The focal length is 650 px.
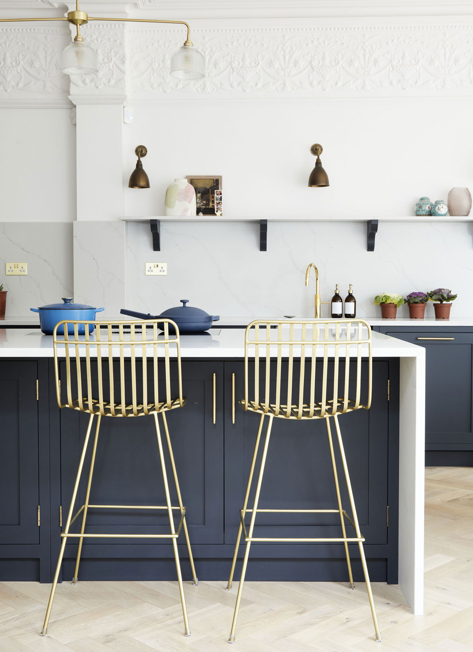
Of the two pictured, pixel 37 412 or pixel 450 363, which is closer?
pixel 37 412

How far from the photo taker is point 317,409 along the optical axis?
2.12 meters

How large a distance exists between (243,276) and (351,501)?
2.57m

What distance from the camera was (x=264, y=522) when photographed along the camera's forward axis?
8.05ft

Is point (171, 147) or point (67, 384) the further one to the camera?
point (171, 147)

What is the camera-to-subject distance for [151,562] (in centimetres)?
251

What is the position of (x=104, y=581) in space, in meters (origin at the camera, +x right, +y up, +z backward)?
(-0.50, -0.97, -2.50)

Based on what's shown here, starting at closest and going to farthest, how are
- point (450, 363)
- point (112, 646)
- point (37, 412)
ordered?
point (112, 646)
point (37, 412)
point (450, 363)

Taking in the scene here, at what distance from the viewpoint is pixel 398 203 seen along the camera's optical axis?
450cm

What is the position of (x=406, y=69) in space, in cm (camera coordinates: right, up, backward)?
(117, 177, -439)

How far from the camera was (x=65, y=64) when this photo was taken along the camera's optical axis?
247cm

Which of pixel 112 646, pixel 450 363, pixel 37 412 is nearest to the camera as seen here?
pixel 112 646

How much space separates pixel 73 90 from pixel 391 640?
148 inches

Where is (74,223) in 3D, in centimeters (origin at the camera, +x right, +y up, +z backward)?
(-111, 70, -439)

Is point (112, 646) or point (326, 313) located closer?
point (112, 646)

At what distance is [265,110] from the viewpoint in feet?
14.6

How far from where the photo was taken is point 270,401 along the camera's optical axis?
2582 mm

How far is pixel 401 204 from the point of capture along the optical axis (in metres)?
4.50

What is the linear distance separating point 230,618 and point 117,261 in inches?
107

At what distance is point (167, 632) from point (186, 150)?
10.6 ft

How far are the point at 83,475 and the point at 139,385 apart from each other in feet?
1.31

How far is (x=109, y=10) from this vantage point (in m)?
4.26

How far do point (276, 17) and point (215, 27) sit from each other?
423mm
